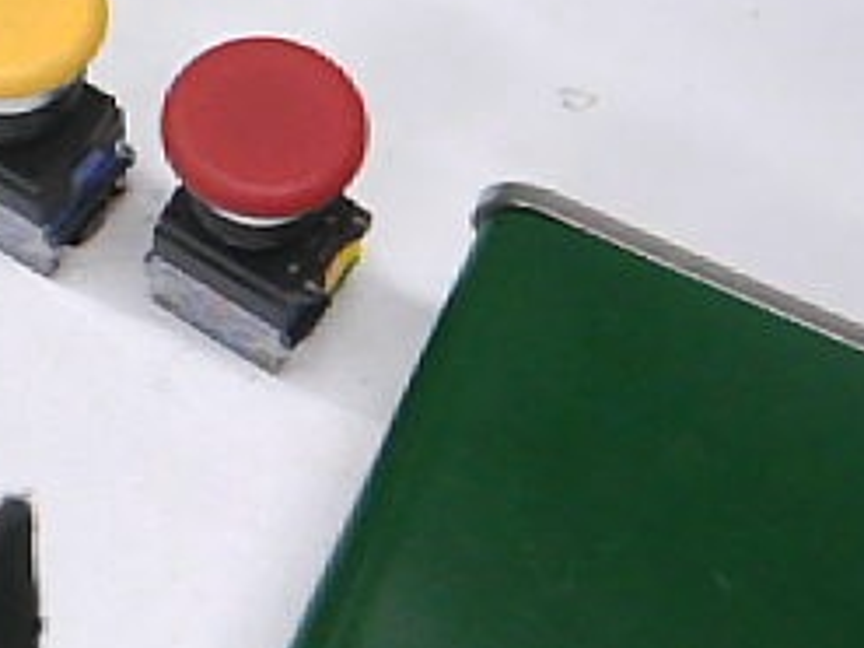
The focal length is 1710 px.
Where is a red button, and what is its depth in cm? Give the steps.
Position in the image: (264, 124)
Opposite edges: (162, 129), (365, 129)
Apparent size = 365 - 162 = 203 px
Physical size ≈ 3.7 cm
Depth = focal length · physical size / apparent size = 1710 · 3.7 / 203 = 31.2 cm
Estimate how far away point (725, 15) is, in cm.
44.3
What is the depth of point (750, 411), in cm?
31.4
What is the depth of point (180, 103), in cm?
31.4
